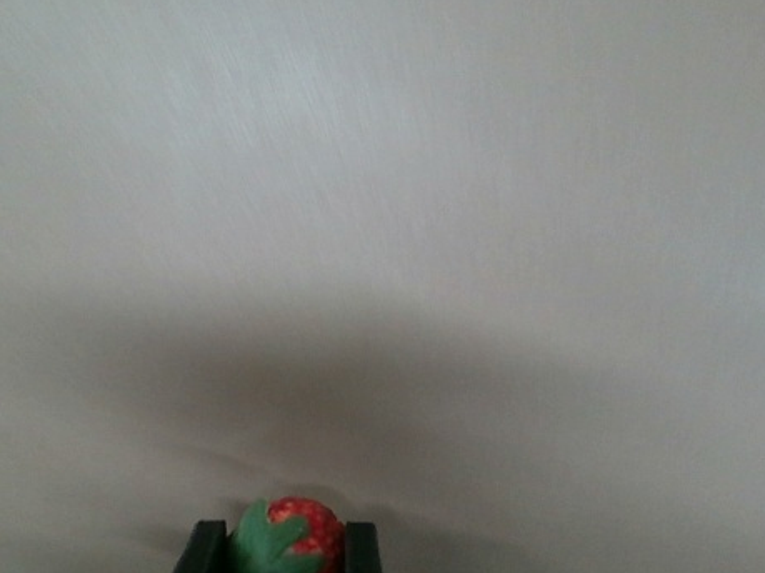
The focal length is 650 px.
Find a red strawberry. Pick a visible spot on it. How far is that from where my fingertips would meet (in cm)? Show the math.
Where the fingertips would meet: pixel (283, 561), depth ≈ 16.4 cm
Red strawberry: pixel (297, 568), depth ≈ 13.8 cm
Ahead = object depth − fingertip depth = 13.8 − 16.4 = -2.6 cm
Right of the fingertips ≈ 0.5 cm
Down from the fingertips ≈ -0.8 cm
Distance = √(ahead² + right² + down²) = √((-2.6)² + 0.5² + (-0.8)²) = 2.8 cm
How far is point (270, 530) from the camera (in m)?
0.142
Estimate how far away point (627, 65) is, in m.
0.165
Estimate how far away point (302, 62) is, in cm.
16.4
